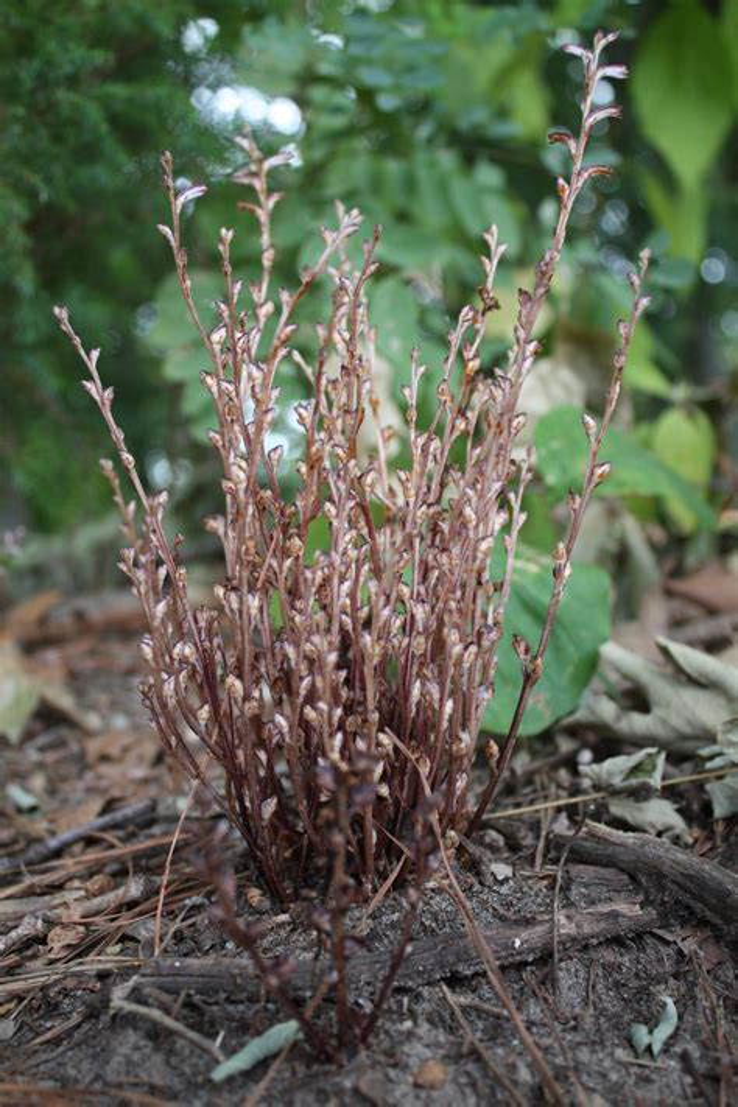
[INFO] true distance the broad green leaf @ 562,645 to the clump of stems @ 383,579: 11.7 centimetres.
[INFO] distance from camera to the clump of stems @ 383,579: 37.5 centimetres.
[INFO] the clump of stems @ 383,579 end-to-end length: 26.1 centimetres.
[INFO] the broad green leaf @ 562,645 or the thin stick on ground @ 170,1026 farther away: The broad green leaf.
